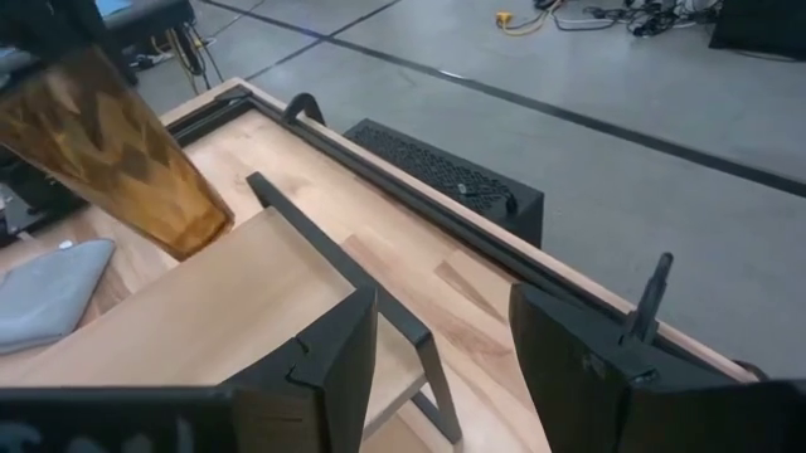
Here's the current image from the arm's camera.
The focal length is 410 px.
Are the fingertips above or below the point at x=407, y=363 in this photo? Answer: The fingertips appear above the point at x=407, y=363 in the photo.
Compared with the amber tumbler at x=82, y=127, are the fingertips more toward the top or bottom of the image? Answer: The fingertips are nearer the bottom of the image than the amber tumbler at x=82, y=127.
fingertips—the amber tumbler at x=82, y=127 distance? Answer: Something like 11.9 in.
